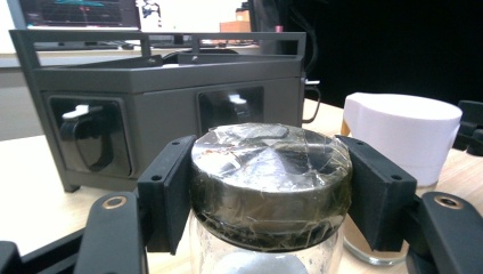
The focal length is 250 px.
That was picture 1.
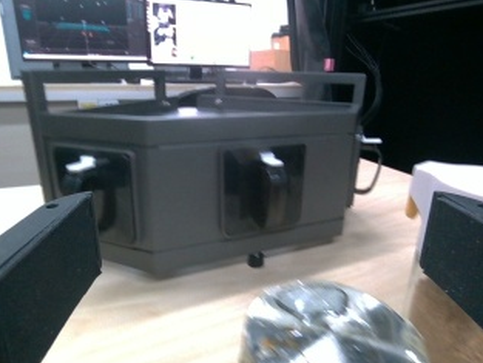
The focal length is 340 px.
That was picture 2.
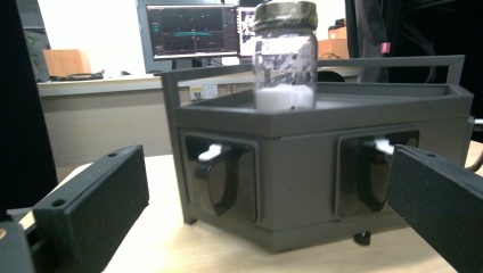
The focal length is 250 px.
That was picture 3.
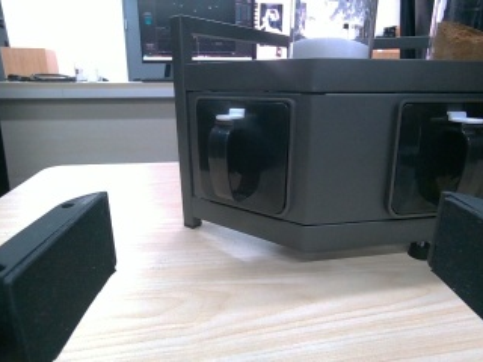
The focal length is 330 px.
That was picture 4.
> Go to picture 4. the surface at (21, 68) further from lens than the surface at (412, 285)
Yes
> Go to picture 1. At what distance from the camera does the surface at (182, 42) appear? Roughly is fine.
Around 1.92 metres.
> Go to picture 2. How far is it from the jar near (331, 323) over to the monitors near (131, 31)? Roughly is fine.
About 1.98 metres.
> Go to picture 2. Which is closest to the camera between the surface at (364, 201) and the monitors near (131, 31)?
The surface at (364, 201) is closest.
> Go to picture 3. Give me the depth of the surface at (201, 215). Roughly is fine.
Somewhere near 0.22 metres.
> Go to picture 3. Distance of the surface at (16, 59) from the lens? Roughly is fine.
Around 1.00 metres.
